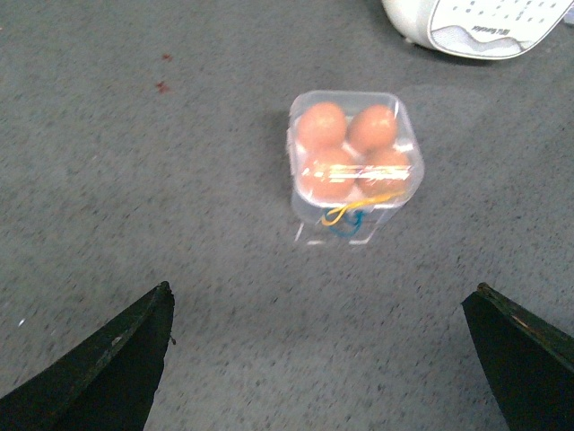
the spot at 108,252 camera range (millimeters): 261
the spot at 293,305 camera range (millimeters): 262
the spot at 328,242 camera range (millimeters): 293
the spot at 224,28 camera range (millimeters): 422
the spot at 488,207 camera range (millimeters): 340
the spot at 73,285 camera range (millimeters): 245
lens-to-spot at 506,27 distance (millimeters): 399
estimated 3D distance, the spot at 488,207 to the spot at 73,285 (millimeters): 357
